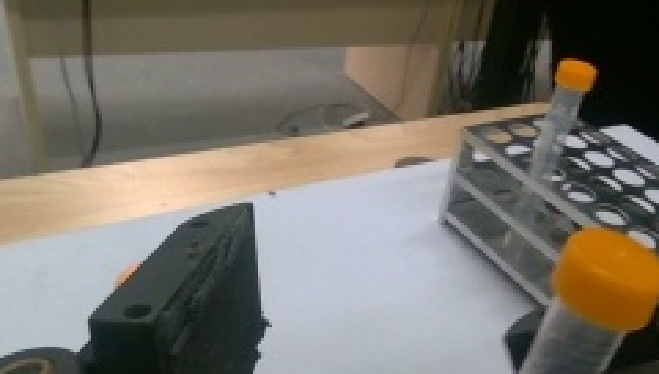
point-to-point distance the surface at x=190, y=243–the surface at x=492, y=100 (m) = 1.56
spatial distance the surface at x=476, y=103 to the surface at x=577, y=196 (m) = 1.34
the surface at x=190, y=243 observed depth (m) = 0.09
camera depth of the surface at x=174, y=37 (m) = 1.52
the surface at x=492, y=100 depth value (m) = 1.56
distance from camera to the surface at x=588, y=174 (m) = 0.34
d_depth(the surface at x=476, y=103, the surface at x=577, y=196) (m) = 1.29
